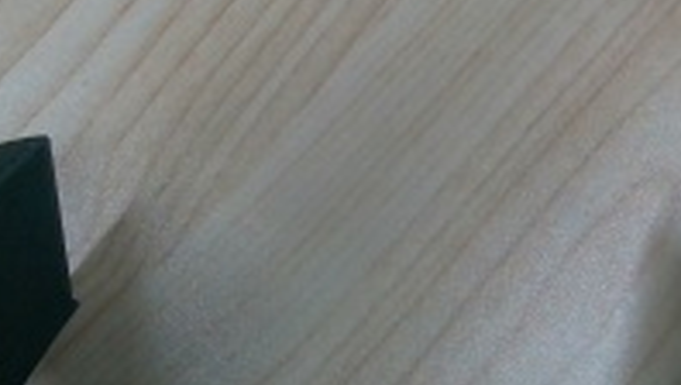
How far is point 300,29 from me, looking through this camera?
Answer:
11.6 cm.
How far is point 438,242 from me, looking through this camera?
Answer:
10.2 cm.
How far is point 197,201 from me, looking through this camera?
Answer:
10.5 cm.
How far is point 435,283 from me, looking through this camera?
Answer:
10.0 cm.
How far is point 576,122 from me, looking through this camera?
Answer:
10.9 cm.
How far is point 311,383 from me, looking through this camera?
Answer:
9.5 cm.
